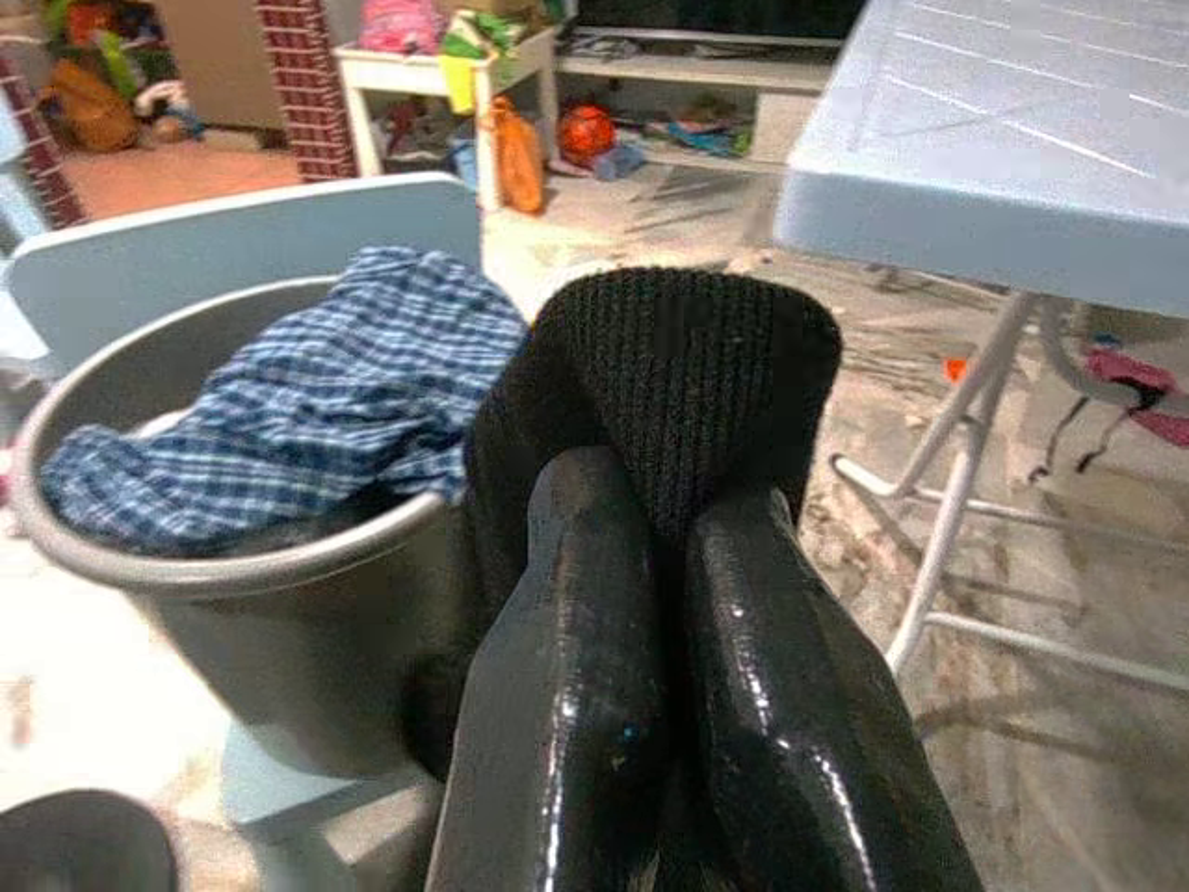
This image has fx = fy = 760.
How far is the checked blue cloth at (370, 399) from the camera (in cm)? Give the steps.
Real span ≈ 26.4 cm
Edge pixels: (132, 549), (514, 309)
Span in the image = √((514 - 132)² + (549 - 309)²) = 451 px
Distance from the camera = focal length × real span / span in the image = 760 × 26.4 / 451 = 44.5 cm
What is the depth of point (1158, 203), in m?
0.305
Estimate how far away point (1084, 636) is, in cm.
102.0
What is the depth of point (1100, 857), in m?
0.806
